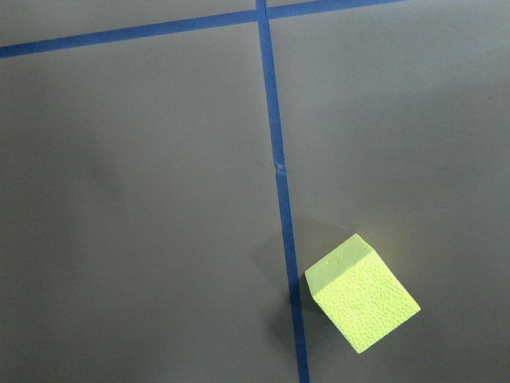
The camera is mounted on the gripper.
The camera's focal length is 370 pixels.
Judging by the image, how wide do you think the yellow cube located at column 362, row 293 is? ~82mm
